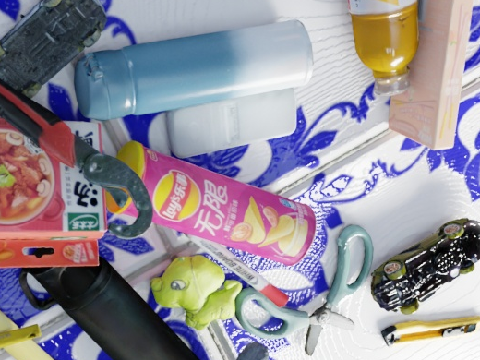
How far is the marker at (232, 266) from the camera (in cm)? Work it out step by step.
Edge pixels: (191, 235), (287, 303)
Real span parallel to the image plane ≈ 12.6 cm
Apparent span = sqrt((287 - 191)^2 + (303 - 235)^2) = 118 px
Focal length ≈ 850 px
Depth = focal length * real span / apparent span = 850 * 12.6 / 118 = 90.8 cm
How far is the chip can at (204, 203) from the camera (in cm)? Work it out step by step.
Edge pixels: (117, 157), (316, 232)
Real span parallel to the image plane ≈ 21.3 cm
Apparent span = sqrt((316 - 117)^2 + (232 - 157)^2) = 213 px
Depth = focal length * real span / apparent span = 850 * 21.3 / 213 = 85.0 cm
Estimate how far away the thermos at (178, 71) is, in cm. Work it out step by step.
Edge pixels: (75, 90), (312, 51)
Real span parallel to the image plane ≈ 22.3 cm
Apparent span = sqrt((312 - 75)^2 + (90 - 51)^2) = 240 px
Depth = focal length * real span / apparent span = 850 * 22.3 / 240 = 79.0 cm
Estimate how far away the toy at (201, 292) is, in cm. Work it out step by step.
Edge pixels: (166, 269), (233, 317)
Real span parallel to the image plane ≈ 8.9 cm
Apparent span = sqrt((233 - 166)^2 + (317 - 269)^2) = 82 px
Depth = focal length * real span / apparent span = 850 * 8.9 / 82 = 92.3 cm
